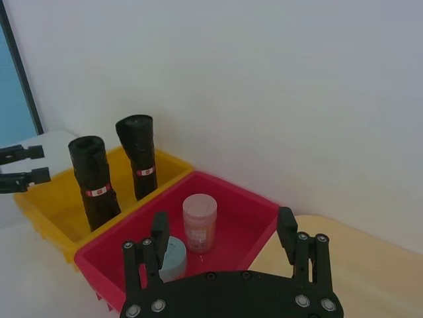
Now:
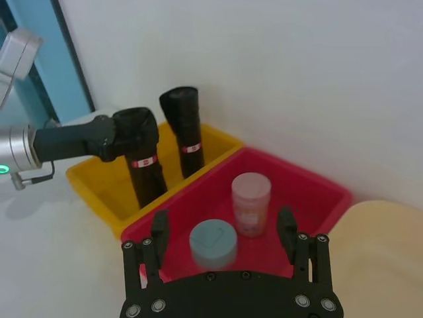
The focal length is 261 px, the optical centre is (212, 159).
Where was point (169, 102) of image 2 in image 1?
[125, 129]
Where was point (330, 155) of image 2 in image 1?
[267, 178]
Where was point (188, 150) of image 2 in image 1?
[142, 173]
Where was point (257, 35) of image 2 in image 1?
[205, 75]
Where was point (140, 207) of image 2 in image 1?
[91, 229]
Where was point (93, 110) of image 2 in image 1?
[41, 132]
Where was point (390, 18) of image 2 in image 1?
[303, 73]
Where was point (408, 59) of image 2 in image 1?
[317, 104]
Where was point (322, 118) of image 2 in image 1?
[259, 147]
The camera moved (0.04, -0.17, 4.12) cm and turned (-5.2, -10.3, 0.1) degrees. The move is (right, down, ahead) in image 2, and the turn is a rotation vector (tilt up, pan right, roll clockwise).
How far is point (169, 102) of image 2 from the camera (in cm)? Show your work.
In image 1: (125, 129)
Lens distortion: small
Without the rotation = (125, 129) rotated by (5.2, 10.3, -0.1) degrees = (174, 107)
Parallax in x = 174 − 169 = 5 px, too small to triangulate
Depth ≈ 37.3 cm
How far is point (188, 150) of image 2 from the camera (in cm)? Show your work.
In image 1: (142, 173)
Lens distortion: small
Without the rotation = (142, 173) rotated by (5.2, 10.3, -0.1) degrees = (191, 149)
Parallax in x = 191 − 188 = 3 px, too small to triangulate
Depth ≈ 41.8 cm
